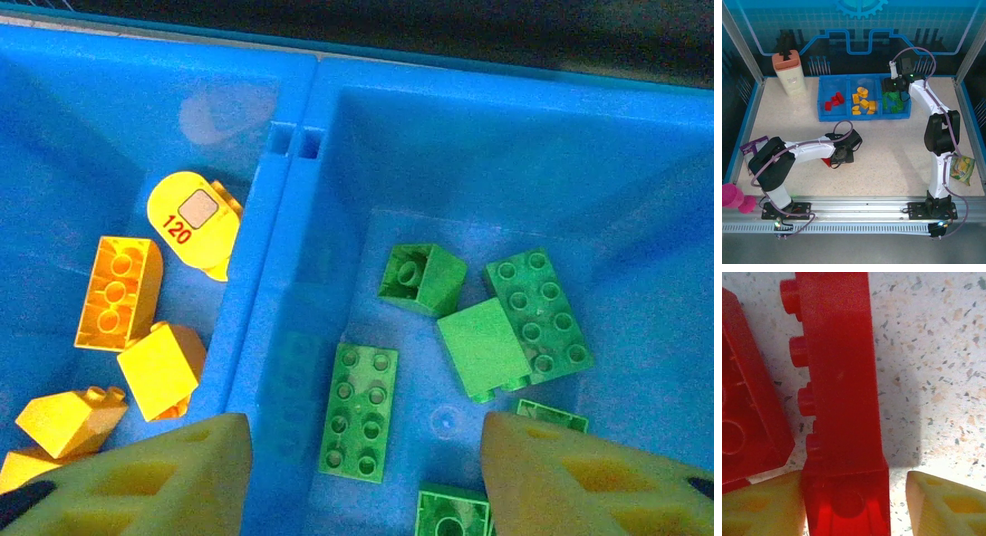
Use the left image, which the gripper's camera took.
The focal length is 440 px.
the green legos near [359, 408] real width ... 3.2 cm.
the green legos near [359, 408] real-world length ... 6.4 cm.
